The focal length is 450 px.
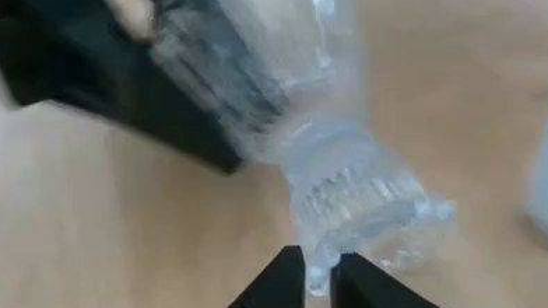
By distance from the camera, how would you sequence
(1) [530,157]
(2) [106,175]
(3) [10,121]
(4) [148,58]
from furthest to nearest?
(3) [10,121] > (2) [106,175] > (1) [530,157] > (4) [148,58]

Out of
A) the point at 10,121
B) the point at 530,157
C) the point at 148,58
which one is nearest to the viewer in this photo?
the point at 148,58

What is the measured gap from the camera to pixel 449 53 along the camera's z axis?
7.54 inches

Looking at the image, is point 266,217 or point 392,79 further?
point 392,79

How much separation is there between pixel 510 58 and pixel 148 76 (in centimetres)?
14.1

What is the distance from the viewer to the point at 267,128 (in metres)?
0.128

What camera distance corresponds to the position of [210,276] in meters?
0.139

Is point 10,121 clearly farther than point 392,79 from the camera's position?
Yes

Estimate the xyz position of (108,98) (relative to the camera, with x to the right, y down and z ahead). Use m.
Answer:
(-0.047, -0.015, 0.128)

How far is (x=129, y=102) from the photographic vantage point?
0.411ft

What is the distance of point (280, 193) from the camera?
157 mm

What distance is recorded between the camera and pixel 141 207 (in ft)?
0.541

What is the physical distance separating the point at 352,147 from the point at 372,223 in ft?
0.074

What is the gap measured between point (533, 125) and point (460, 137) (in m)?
0.024

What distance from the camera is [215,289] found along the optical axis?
13.5 centimetres

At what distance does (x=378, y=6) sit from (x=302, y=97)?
0.125 metres

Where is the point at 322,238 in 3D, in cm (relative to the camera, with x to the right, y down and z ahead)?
(1.2, 2.1, 10.9)

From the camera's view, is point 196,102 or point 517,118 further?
point 517,118

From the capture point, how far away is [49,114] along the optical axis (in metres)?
0.223

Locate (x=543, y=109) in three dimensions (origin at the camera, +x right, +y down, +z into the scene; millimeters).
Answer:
(94, -15, 159)

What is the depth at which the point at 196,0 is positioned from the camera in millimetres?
126

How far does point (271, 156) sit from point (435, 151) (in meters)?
0.061
